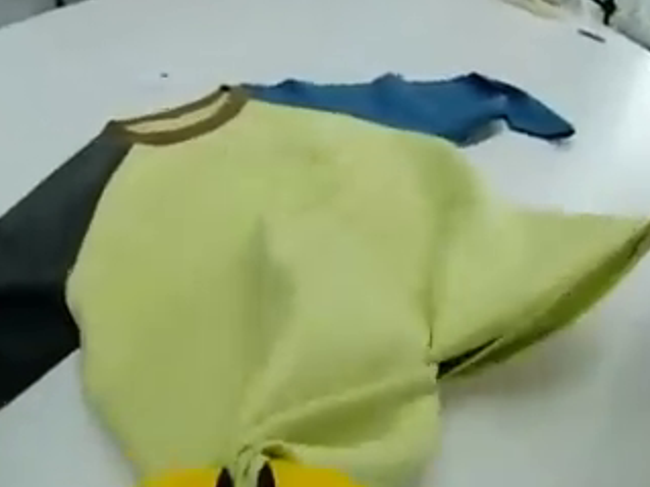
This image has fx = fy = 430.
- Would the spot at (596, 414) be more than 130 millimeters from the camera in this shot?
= yes
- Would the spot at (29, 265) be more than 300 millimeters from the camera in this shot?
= no
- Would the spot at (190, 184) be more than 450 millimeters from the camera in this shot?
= no
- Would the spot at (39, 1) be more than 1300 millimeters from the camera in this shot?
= yes
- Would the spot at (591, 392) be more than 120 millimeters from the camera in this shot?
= yes
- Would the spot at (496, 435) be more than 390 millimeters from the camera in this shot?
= no
